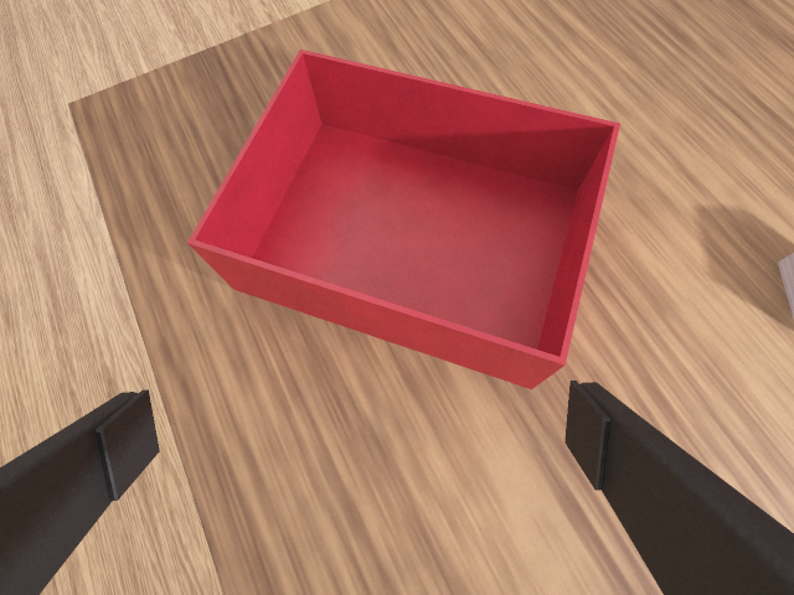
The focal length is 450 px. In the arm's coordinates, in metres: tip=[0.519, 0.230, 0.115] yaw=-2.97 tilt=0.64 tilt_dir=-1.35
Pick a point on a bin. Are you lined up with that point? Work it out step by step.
Bin: pixel (416, 213)
Spot straight below the gripper: (390, 445)
Gap right in the image ~ 0.019 m
Gap up in the image ~ 0.144 m
Image right, in the arm's axes = (cos(yaw), sin(yaw)) = (cos(-2.97), sin(-2.97)) = (-0.985, -0.171)
Image up, in the arm's axes = (-sin(yaw), cos(yaw)) = (0.171, -0.985)
Move = gap right * image right + gap up * image up = 0.019 * (-0.985, -0.171) + 0.144 * (0.171, -0.985) = (0.006, -0.145) m
Goal = tip + move = (0.519, 0.230) + (0.006, -0.145) = (0.525, 0.085) m
Length of the move = sqrt(0.006**2 + (-0.145)**2) = 0.145 m
Lined up (within 0.02 m)? 0.145 >= 0.02, so no
